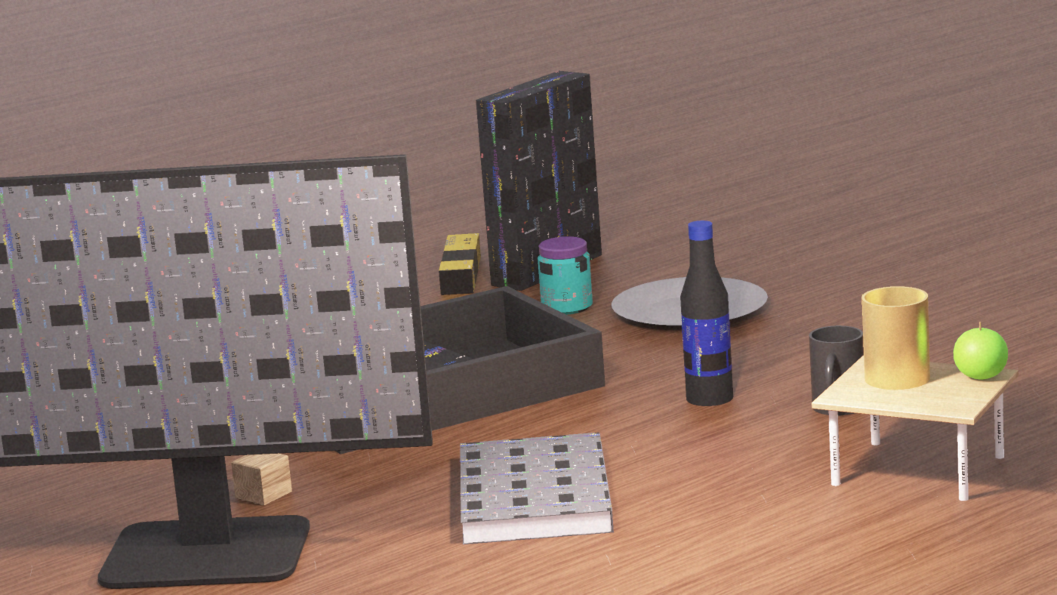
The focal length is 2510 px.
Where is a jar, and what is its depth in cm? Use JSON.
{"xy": [565, 274], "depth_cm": 354.9}
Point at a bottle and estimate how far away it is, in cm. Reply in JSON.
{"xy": [705, 324], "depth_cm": 314.2}
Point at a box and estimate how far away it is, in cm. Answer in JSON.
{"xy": [537, 172], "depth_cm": 368.8}
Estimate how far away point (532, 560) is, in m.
2.754
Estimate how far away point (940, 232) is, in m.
3.824
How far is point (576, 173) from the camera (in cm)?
376.1
